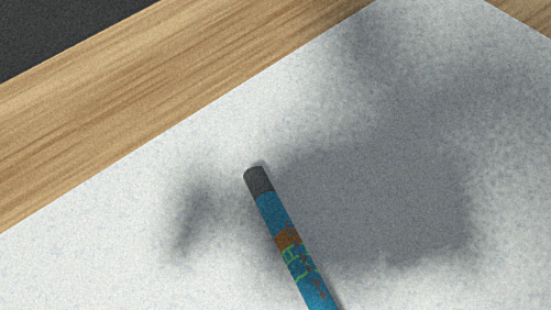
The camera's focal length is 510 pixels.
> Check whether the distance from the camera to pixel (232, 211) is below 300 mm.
yes
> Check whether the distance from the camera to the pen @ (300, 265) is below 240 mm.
yes
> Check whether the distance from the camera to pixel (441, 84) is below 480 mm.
yes
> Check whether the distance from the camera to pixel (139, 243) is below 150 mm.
no
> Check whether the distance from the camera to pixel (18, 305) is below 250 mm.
yes
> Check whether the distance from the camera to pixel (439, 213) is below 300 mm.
yes
